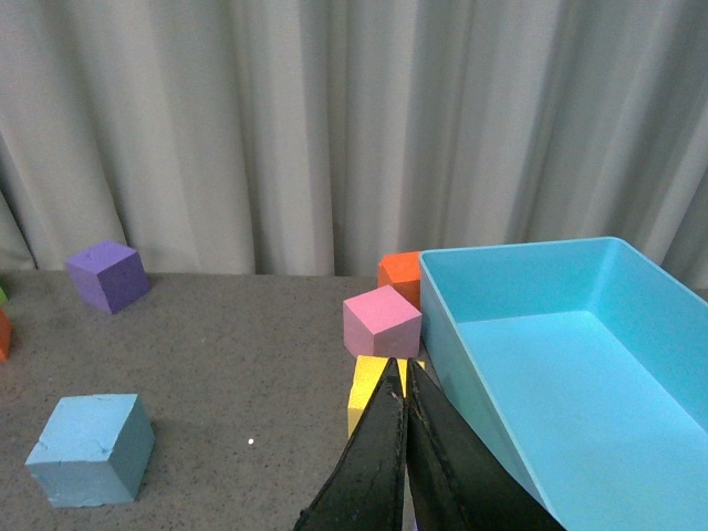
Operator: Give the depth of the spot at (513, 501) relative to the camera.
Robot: 61 millimeters
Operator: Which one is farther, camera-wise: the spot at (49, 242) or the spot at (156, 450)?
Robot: the spot at (49, 242)
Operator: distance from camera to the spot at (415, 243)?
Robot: 625 millimeters
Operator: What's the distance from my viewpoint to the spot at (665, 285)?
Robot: 432 millimeters
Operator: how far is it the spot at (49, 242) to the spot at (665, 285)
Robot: 746 millimeters
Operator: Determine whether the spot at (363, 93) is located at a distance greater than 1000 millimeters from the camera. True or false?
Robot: false
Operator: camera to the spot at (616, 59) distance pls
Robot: 479 millimeters
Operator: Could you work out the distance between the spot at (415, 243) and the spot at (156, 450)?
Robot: 406 millimeters
